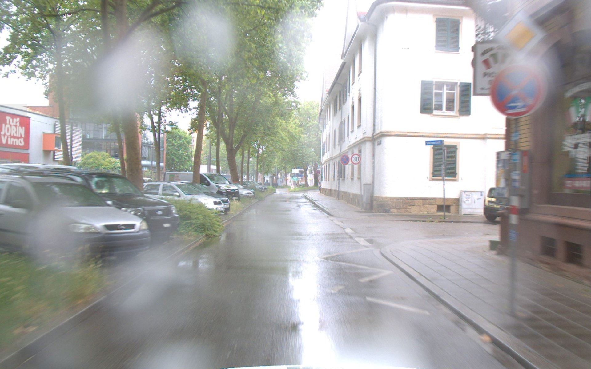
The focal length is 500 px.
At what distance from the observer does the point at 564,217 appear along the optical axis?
8.00 metres

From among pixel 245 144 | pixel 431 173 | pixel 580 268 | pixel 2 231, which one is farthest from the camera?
pixel 245 144

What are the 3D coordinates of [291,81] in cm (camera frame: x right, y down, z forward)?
(-68, -746, 3888)

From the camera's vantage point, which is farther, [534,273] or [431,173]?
[431,173]

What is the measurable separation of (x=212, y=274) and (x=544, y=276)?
5321 millimetres

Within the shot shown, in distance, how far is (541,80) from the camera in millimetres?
5547

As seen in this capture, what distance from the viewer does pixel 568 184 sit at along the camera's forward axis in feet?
27.6

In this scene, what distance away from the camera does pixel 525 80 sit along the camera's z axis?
5290 millimetres

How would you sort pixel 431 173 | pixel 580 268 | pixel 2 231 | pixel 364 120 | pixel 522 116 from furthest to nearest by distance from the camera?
pixel 364 120, pixel 431 173, pixel 2 231, pixel 580 268, pixel 522 116

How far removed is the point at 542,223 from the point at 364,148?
19247 millimetres

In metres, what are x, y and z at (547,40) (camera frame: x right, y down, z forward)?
(2.81, -1.53, 5.66)

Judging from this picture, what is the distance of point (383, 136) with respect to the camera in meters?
24.2

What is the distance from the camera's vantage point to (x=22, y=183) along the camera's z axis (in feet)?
28.8

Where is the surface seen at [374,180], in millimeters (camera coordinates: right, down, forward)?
(3995, -30, 26900)

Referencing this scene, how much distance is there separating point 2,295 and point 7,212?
4.25 meters

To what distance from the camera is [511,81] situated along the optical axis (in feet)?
17.5

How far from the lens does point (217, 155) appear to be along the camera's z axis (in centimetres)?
3549

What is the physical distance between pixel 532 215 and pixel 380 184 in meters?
15.8

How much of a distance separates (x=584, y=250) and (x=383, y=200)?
16542mm

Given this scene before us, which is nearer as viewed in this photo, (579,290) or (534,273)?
(579,290)

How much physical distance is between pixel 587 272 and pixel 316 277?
13.2ft

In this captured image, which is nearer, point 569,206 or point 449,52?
point 449,52

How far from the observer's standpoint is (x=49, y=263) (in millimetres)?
6480
